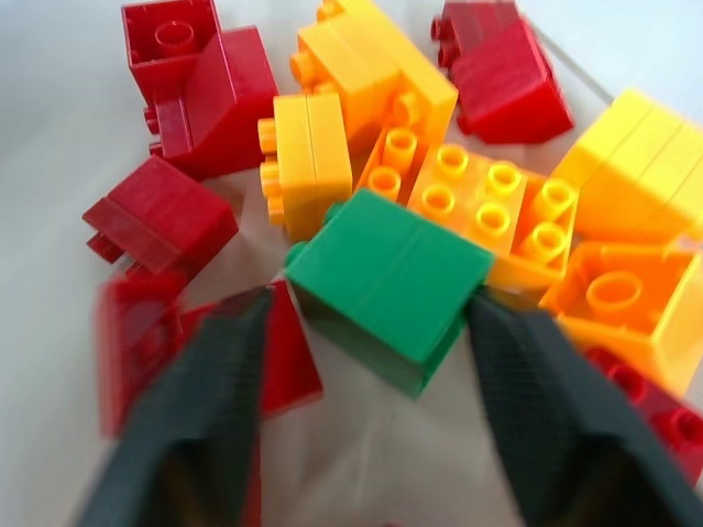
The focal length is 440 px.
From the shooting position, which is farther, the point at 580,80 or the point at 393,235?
the point at 580,80

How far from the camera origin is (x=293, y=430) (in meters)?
0.105

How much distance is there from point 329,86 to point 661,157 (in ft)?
0.301

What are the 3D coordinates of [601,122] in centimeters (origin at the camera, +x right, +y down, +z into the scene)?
(6.9, -3.9, 11.9)

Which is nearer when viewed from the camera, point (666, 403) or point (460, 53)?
point (666, 403)

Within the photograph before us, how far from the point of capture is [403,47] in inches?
5.01

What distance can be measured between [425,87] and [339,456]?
0.098 m

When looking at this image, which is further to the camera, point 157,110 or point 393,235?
point 157,110

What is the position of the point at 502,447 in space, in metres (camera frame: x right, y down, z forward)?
(0.029, 0.035, 0.084)

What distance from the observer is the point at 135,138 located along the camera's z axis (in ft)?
0.490

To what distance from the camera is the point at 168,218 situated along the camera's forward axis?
11.3cm

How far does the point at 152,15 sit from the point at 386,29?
0.075 m

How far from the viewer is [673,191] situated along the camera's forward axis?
0.109 m

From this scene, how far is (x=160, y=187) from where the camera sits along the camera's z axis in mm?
117

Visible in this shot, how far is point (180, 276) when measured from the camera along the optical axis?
0.375ft

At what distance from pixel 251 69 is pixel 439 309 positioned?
3.46 inches

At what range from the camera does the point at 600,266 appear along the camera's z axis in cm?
11.4

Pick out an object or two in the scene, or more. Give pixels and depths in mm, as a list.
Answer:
- green block [392, 285]: 92 mm
